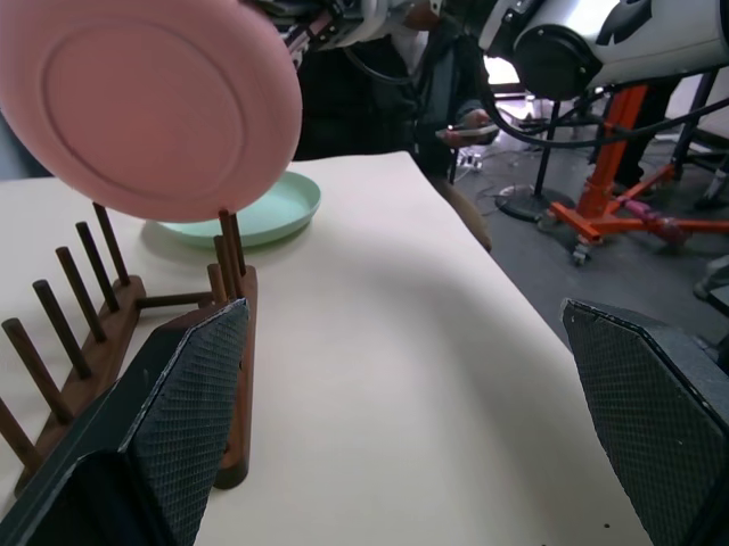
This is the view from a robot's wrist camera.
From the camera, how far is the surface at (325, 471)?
Its depth is about 26.4 centimetres.

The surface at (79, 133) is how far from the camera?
Estimated at 29.8 centimetres.

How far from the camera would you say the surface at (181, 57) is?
I'd say 26.7 centimetres.

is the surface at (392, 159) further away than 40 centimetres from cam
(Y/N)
Y

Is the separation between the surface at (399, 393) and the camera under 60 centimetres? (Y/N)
Y

